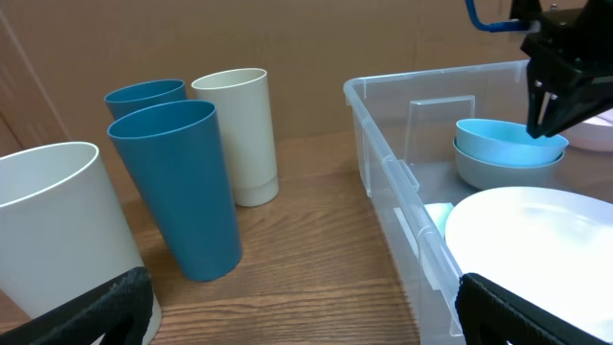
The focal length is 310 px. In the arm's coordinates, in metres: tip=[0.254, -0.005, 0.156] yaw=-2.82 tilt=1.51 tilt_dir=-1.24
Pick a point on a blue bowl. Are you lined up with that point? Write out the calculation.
Blue bowl: at (496, 142)
Spot straight below the gripper: below the image
Gap right in the image ≈ 0.207 m
Gap up in the image ≈ 0.257 m
Image right, in the arm's axes = (cos(yaw), sin(yaw)) = (cos(-2.82), sin(-2.82)) = (-0.949, -0.316)
Image up, in the arm's axes = (-sin(yaw), cos(yaw)) = (0.316, -0.949)
Move = gap right × image right + gap up × image up = 0.207 × (-0.949, -0.316) + 0.257 × (0.316, -0.949) = (-0.115, -0.309) m
Goal = tip + move = (0.254, -0.005) + (-0.115, -0.309) = (0.139, -0.314) m
Distance to move = √((-0.115)² + (-0.309)²) = 0.330 m
Lined up (within 0.02 m)? 0.330 ≥ 0.02, so no
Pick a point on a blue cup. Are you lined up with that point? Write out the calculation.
Blue cup: at (165, 137)
Spot straight below the gripper: below the image
Gap right in the image ≈ -0.107 m
Gap up in the image ≈ 0.147 m
Image right, in the arm's axes = (cos(yaw), sin(yaw)) = (cos(-2.82), sin(-2.82)) = (-0.949, -0.316)
Image up, in the arm's axes = (-sin(yaw), cos(yaw)) = (0.316, -0.949)
Move = gap right × image right + gap up × image up = -0.107 × (-0.949, -0.316) + 0.147 × (0.316, -0.949) = (0.148, -0.106) m
Goal = tip + move = (0.254, -0.005) + (0.148, -0.106) = (0.402, -0.111) m
Distance to move = √(0.148² + (-0.106)²) = 0.182 m
Lined up (within 0.02 m)? 0.182 ≥ 0.02, so no
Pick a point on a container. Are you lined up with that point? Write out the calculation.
Container: at (409, 105)
Spot straight below the gripper: below the image
Gap right in the image ≈ 0.136 m
Gap up in the image ≈ 0.361 m
Image right, in the arm's axes = (cos(yaw), sin(yaw)) = (cos(-2.82), sin(-2.82)) = (-0.949, -0.316)
Image up, in the arm's axes = (-sin(yaw), cos(yaw)) = (0.316, -0.949)
Move = gap right × image right + gap up × image up = 0.136 × (-0.949, -0.316) + 0.361 × (0.316, -0.949) = (-0.015, -0.386) m
Goal = tip + move = (0.254, -0.005) + (-0.015, -0.386) = (0.239, -0.391) m
Distance to move = √((-0.015)² + (-0.386)²) = 0.386 m
Lined up (within 0.02 m)? 0.386 ≥ 0.02, so no
